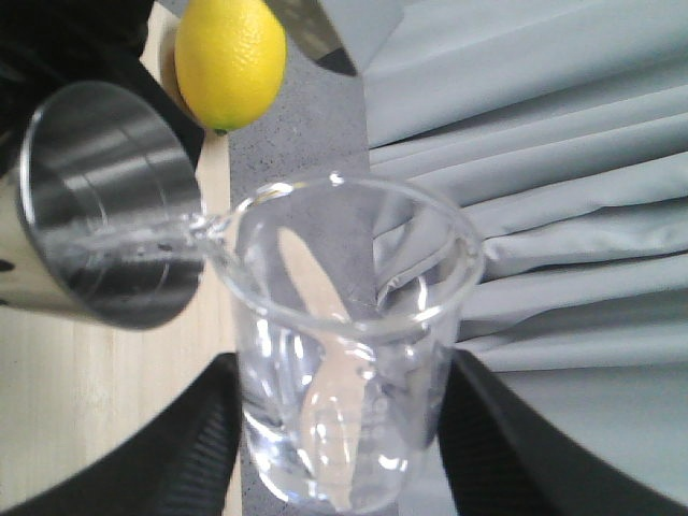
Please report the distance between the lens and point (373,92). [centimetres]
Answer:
About 69.0 centimetres from the camera.
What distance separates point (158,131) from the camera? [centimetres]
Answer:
Depth: 10.8 centimetres.
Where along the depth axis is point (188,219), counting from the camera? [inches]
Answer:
Around 4.5 inches.
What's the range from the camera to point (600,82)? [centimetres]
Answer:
Around 60.0 centimetres.
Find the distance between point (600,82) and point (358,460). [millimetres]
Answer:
About 616 millimetres, straight-line.
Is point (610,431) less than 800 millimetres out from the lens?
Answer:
yes
